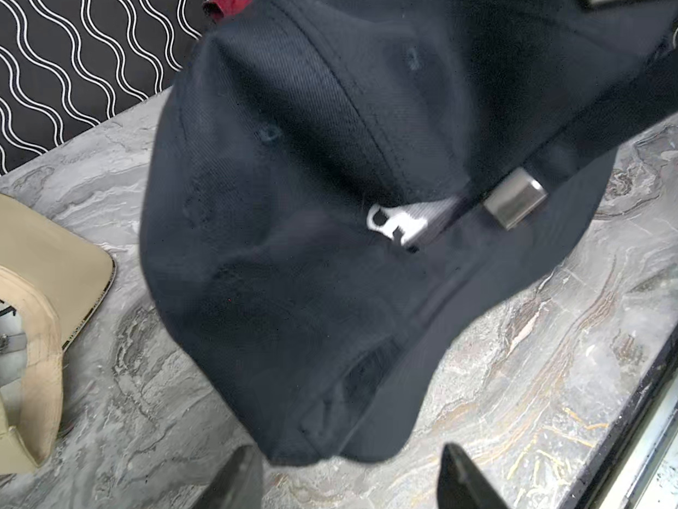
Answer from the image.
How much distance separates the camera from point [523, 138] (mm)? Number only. 152
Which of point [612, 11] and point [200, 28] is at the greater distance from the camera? point [200, 28]
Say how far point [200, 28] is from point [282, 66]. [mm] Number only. 558
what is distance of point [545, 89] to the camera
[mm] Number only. 140
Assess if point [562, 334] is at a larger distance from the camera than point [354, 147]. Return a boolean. True
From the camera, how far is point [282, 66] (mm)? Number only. 136
